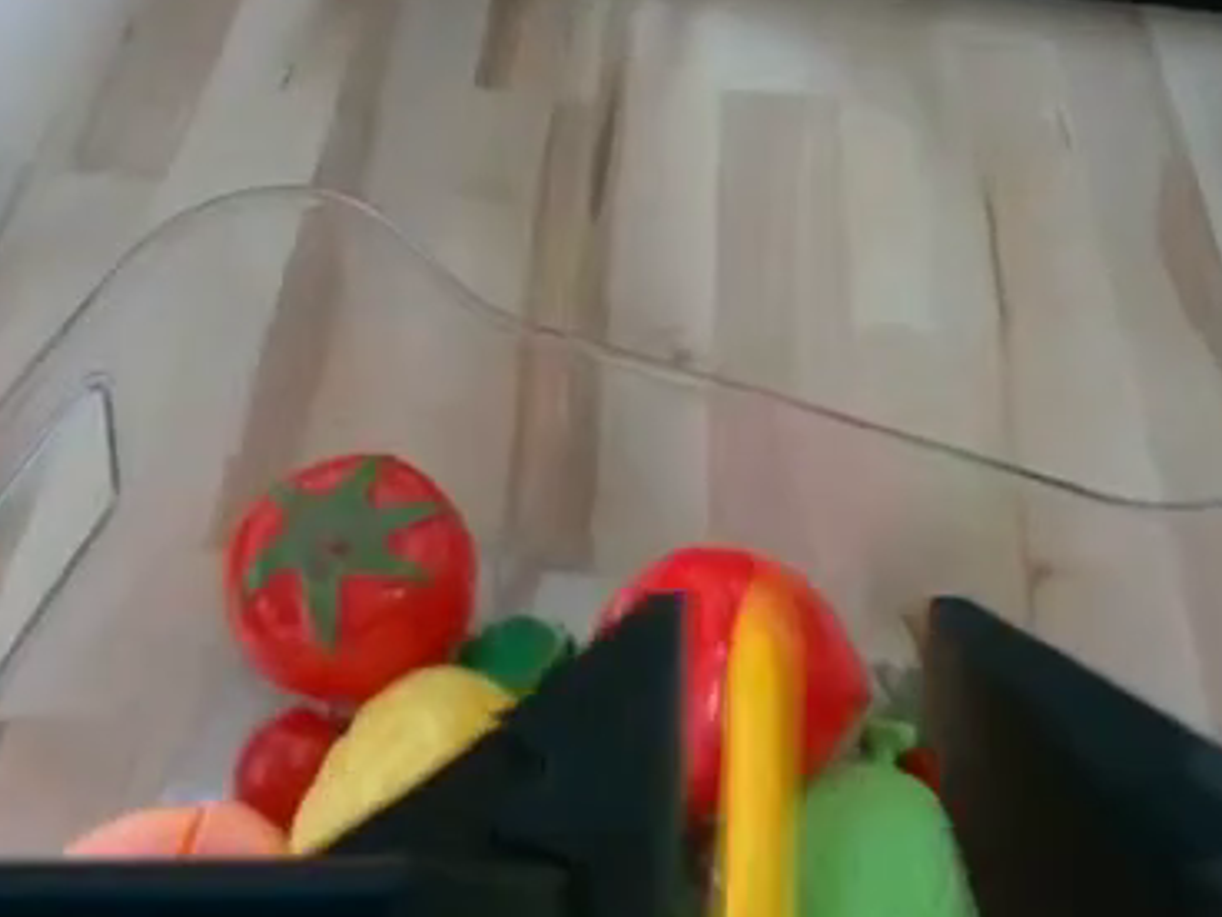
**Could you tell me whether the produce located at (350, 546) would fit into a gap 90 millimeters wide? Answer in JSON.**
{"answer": true}

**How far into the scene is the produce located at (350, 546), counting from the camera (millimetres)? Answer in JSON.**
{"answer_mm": 226}

